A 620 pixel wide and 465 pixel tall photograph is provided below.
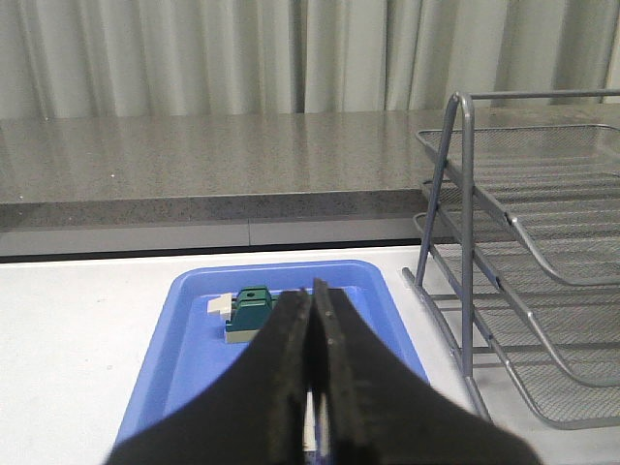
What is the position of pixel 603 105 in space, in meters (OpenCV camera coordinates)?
(0.721, -0.261, 1.182)

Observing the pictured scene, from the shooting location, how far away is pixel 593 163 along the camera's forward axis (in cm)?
60.2

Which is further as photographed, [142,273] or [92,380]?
[142,273]

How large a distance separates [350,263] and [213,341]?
20.4 cm

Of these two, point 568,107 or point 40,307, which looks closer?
point 40,307

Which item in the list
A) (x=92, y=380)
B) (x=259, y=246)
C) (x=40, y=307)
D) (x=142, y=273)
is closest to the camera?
(x=92, y=380)

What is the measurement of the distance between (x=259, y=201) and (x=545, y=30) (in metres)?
0.967

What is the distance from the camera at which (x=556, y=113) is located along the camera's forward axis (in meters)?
1.115

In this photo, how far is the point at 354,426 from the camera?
2.45 inches

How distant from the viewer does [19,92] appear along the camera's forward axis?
3.975ft

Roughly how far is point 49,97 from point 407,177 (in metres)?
0.972

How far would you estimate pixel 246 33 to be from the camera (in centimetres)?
119.2

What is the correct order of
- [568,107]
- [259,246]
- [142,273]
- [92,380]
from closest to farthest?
[92,380] → [142,273] → [259,246] → [568,107]

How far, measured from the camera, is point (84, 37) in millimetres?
1198

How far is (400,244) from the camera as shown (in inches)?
29.32

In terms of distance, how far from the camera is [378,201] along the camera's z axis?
70.9 cm

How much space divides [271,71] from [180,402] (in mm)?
958

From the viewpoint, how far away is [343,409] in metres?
0.068

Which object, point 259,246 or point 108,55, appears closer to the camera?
point 259,246

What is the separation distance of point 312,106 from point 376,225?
62.6cm

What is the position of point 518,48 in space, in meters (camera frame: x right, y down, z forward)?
(0.553, -0.431, 1.274)

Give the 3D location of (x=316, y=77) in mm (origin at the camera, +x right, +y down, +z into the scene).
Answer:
(14, -350, 1241)

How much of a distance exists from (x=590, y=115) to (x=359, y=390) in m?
1.206
